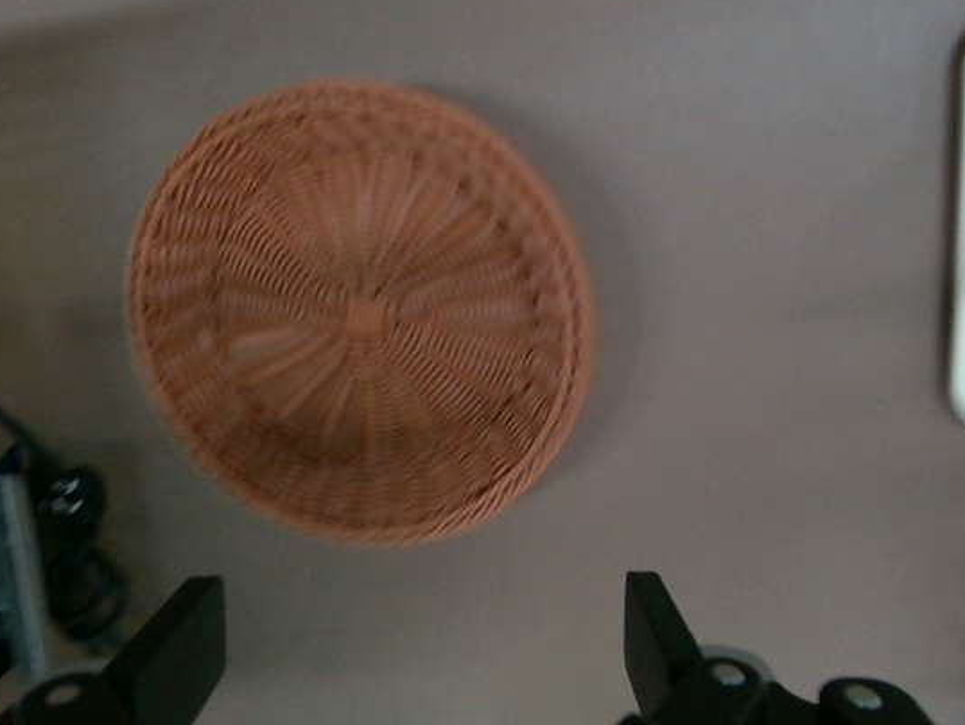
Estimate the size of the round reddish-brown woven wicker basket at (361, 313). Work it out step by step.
Actual span ≈ 28.4 cm
Edge pixels: (190, 141), (531, 482)
Apparent span = √((531 − 190)² + (482 − 141)²) = 482 px
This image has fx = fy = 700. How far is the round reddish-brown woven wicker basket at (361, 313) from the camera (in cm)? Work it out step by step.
Distance from the camera = focal length × actual span / apparent span = 700 × 28.4 / 482 = 41.2 cm
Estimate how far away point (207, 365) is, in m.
0.44
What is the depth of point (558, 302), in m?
0.41
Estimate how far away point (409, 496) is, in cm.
44.5
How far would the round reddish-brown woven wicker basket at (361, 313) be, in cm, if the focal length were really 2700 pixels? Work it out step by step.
Distance from the camera = focal length × actual span / apparent span = 2700 × 28.4 / 482 = 159.1 cm
